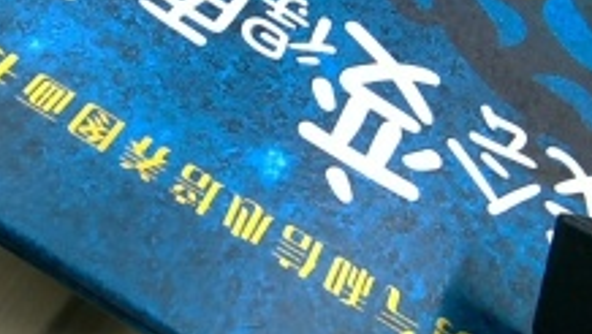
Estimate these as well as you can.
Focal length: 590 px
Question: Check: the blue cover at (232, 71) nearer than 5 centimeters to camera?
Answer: No.

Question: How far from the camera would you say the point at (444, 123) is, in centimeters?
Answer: Roughly 12.1 centimeters.

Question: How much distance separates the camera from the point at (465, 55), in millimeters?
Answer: Roughly 141 millimeters.

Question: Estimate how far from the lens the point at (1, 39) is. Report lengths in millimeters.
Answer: Roughly 90 millimeters.

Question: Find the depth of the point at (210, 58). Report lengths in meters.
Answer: Roughly 0.106 meters.

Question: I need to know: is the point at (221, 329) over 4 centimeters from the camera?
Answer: Yes.

